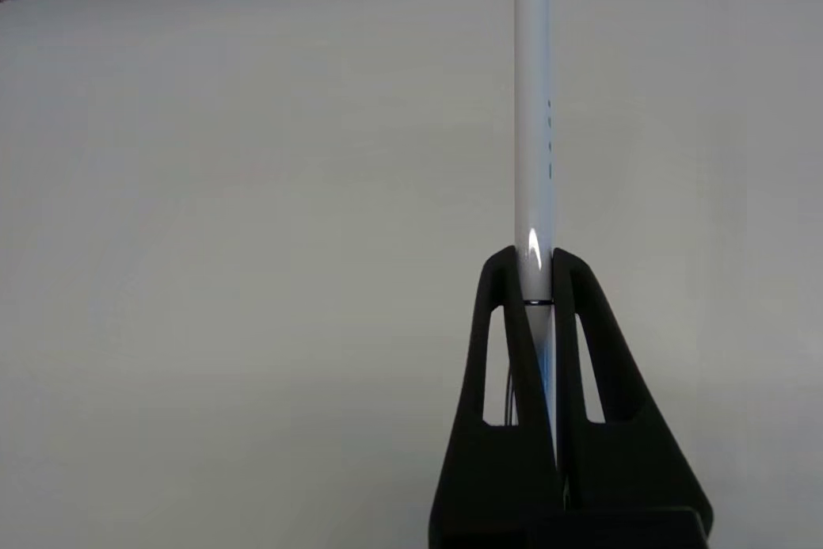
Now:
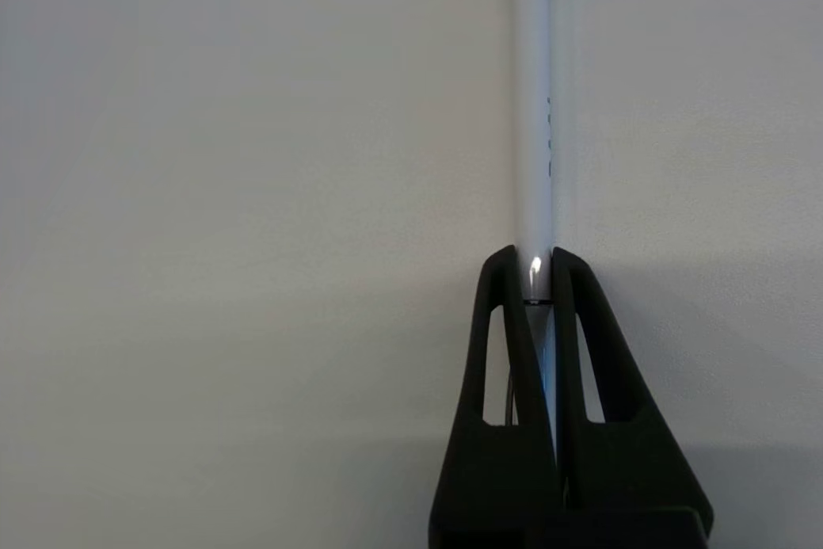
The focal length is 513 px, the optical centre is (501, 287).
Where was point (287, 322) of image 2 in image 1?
[366, 333]
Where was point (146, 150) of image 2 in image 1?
[272, 204]
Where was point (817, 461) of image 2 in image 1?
[715, 445]
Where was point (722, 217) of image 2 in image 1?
[664, 288]
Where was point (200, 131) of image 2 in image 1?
[315, 196]
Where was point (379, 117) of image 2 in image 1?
[447, 202]
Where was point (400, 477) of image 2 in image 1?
[438, 446]
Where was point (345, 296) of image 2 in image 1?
[411, 318]
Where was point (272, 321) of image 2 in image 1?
[354, 331]
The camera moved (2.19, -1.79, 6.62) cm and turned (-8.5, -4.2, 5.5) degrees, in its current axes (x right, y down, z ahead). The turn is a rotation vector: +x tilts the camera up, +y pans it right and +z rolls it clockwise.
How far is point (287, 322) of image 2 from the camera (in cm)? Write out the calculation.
Match in image 1: (366, 333)
Lens distortion: small
Without the rotation = (366, 333) rotated by (8.5, 4.2, -5.5) degrees = (407, 267)
Disparity in x = 407 - 287 = 120 px
Pixels from centre = 407 - 501 = -94 px
Depth = (focal length * move right - pixels from centre * move ahead) / disparity = (513 * 2.19 - (-94) * 6.62) / 120 = (1123.47 - (-622.28)) / 120 = 1745.75 / 120 = 14.5 cm
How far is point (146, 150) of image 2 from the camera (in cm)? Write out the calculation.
Match in image 1: (272, 204)
Lens distortion: small
Without the rotation = (272, 204) rotated by (8.5, 4.2, -5.5) degrees = (299, 148)
Disparity in x = 299 - 146 = 153 px
Pixels from centre = 299 - 501 = -202 px
Depth = (focal length * move right - pixels from centre * move ahead) / disparity = (513 * 2.19 - (-202) * 6.62) / 153 = (1123.47 - (-1337.24)) / 153 = 2460.71 / 153 = 16.1 cm
